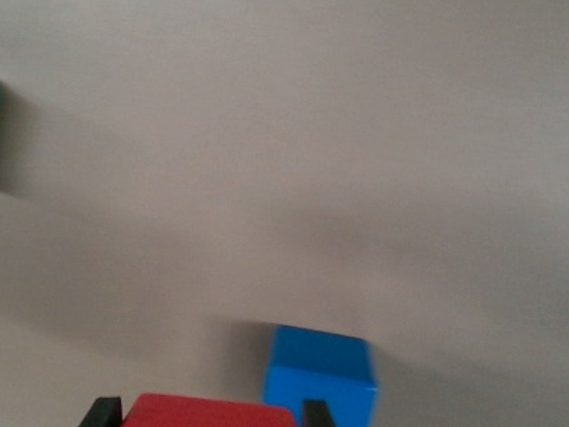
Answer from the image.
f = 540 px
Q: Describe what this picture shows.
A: A plain greyish-beige surface with soft shadows, a blue block near the bottom, and a red object between dark gripper fingers at the bottom edge.
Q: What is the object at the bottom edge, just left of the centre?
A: A red block-like object
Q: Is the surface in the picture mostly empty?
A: Yes, most of the surface is bare.
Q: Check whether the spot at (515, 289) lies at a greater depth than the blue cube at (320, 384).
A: yep
